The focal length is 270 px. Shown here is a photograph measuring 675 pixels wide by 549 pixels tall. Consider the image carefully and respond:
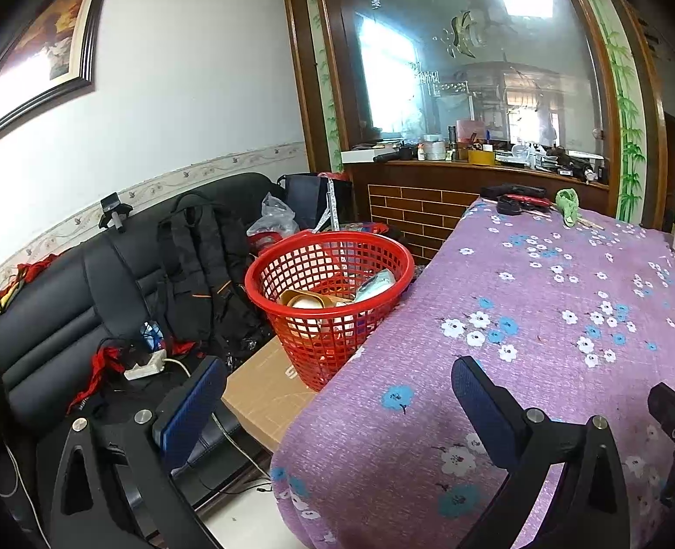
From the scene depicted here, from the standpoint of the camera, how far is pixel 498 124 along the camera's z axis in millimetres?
831

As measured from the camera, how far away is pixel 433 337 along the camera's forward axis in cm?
23.0

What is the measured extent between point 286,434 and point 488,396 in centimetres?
15.1

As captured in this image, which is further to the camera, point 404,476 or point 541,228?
point 541,228

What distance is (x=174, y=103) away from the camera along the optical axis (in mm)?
943

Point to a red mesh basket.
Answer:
(328, 291)

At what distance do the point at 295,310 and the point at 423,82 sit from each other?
1.267 m

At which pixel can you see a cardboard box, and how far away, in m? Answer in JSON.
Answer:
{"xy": [267, 391], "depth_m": 0.375}

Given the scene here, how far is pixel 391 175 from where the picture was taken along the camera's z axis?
3.660 ft

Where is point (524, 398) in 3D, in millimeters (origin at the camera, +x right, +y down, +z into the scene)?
(146, 96, 153)

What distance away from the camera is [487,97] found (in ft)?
2.644

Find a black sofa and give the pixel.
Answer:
[59, 304]

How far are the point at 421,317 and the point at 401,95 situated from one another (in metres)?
1.267

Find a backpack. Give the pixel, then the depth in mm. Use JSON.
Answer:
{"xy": [202, 261], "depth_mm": 762}

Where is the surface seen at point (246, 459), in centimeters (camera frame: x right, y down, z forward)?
(-24.9, 50.0, 56.7)

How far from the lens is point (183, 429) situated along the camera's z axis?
63mm

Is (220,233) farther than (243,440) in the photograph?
Yes

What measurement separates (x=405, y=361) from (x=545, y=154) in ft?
3.340

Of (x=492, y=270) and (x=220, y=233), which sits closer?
(x=492, y=270)

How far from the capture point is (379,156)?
41.79 inches

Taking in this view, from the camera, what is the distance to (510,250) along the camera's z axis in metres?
0.376
